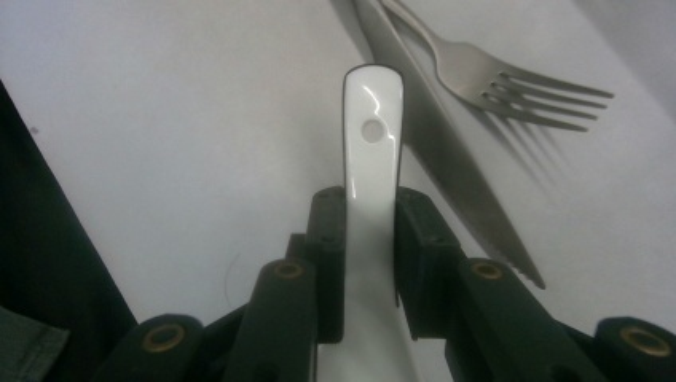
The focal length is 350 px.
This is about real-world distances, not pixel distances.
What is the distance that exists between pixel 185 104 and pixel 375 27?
0.086 metres

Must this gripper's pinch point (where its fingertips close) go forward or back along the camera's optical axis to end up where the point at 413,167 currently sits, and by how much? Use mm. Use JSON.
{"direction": "forward", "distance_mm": 28}

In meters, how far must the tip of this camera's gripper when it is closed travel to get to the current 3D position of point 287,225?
0.038

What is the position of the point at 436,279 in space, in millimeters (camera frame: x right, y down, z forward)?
(20, 18, 71)

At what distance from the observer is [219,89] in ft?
0.474

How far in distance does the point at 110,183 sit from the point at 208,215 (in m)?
0.042

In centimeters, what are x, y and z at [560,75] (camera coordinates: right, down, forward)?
(9.5, -5.0, 14.6)

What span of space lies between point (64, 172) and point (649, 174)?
9.36 inches

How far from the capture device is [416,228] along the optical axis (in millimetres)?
76

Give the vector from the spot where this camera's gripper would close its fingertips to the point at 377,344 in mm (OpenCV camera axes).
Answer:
(1, 30, -25)

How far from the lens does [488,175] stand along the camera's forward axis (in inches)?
5.51

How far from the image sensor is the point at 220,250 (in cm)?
13.6

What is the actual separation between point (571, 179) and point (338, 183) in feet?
0.310

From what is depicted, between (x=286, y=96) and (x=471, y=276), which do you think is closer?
(x=471, y=276)

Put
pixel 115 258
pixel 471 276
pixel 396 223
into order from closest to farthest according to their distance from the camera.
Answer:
pixel 471 276 < pixel 396 223 < pixel 115 258

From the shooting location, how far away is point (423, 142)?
140 mm

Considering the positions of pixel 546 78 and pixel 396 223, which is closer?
pixel 396 223

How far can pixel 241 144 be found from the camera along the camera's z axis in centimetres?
14.1

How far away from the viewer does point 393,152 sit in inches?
3.38

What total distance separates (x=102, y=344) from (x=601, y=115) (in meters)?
0.219

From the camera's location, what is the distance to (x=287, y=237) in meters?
0.137

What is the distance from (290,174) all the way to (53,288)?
0.102 metres

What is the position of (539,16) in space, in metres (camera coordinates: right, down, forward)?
(0.088, -0.076, 0.149)

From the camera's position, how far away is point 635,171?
0.459 feet

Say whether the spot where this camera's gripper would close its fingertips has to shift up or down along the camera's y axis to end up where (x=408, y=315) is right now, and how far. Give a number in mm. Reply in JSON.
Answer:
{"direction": "down", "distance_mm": 20}

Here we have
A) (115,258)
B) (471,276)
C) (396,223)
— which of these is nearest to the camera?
(471,276)

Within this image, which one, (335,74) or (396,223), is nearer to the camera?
(396,223)
